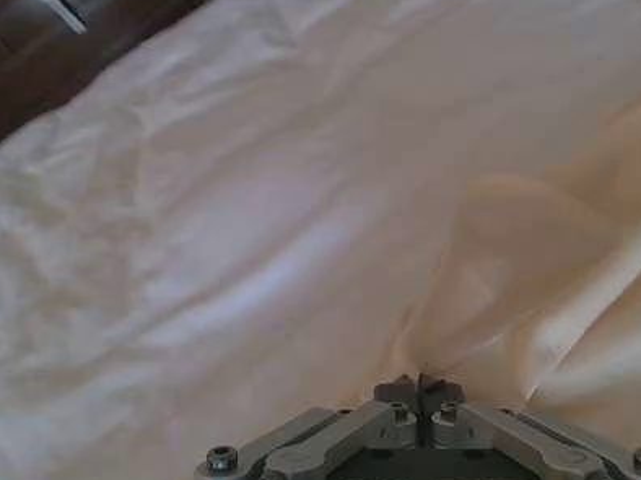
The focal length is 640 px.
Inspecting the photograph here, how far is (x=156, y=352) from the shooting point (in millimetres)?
546

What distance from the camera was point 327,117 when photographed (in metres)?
0.644

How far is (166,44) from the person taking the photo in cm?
137.4

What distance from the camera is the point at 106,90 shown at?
1.373 meters

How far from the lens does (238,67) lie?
0.983 meters

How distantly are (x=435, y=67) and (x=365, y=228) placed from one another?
0.655 ft

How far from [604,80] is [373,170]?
19.2cm

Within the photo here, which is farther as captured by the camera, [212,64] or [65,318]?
[212,64]

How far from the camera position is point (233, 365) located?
0.474 m

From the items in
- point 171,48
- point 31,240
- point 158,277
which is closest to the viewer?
point 158,277

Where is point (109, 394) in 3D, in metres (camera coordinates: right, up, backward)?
(-0.172, -0.128, -0.542)

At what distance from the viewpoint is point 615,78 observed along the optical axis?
17.06 inches

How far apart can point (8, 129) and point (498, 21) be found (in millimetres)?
2766

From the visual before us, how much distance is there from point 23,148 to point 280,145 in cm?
98.8

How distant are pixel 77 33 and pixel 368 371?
2.771 meters

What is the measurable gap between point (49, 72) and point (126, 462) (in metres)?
2.710

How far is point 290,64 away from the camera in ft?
2.846

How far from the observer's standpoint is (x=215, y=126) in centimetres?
83.4

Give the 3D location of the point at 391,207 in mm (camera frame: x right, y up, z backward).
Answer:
(54, 25, -483)

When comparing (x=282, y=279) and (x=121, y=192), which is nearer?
(x=282, y=279)

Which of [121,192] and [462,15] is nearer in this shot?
[462,15]

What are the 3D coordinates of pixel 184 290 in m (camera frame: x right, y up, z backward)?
(-0.120, -0.045, -0.586)

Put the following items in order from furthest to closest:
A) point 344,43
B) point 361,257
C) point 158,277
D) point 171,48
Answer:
point 171,48
point 344,43
point 158,277
point 361,257
